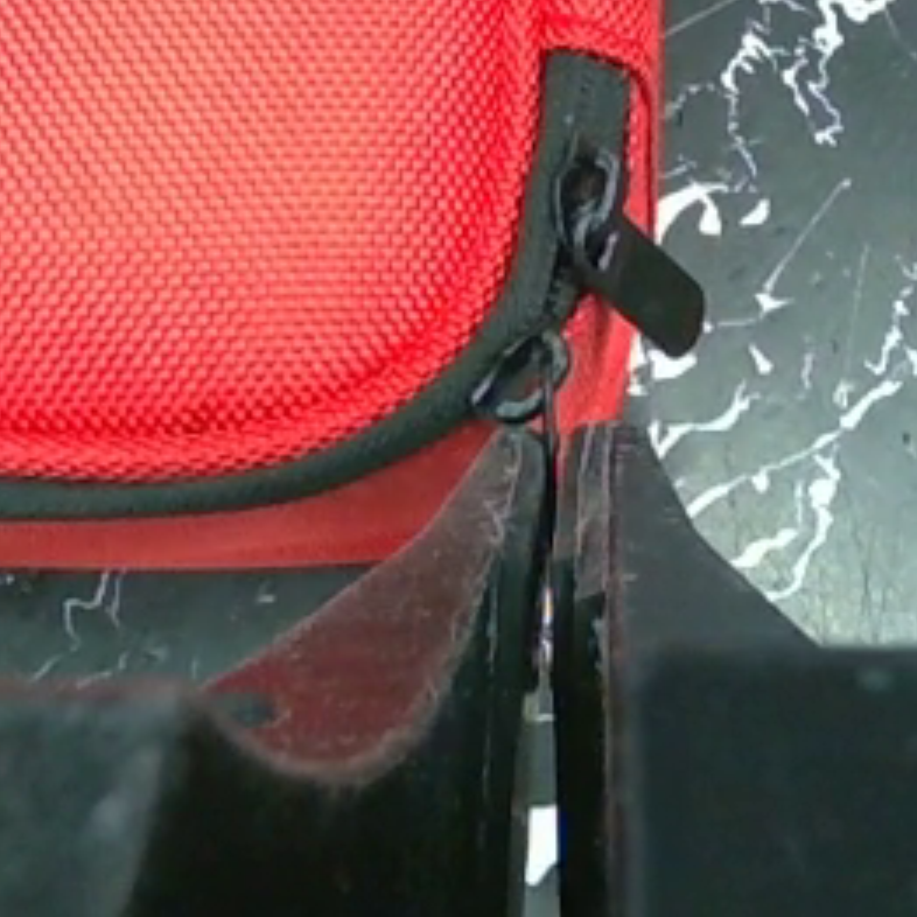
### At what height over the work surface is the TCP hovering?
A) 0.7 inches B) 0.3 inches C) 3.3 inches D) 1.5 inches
C)

